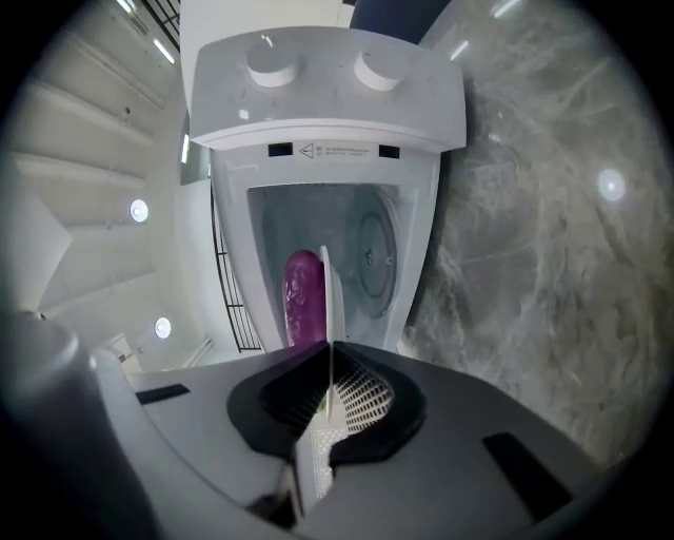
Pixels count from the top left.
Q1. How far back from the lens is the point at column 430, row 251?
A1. 211 mm

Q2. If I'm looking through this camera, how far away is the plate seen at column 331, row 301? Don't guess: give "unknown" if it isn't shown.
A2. 113 mm

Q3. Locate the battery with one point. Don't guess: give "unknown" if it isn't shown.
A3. unknown

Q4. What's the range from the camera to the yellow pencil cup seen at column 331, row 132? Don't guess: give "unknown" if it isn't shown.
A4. unknown

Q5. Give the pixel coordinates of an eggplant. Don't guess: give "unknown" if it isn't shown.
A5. column 303, row 296

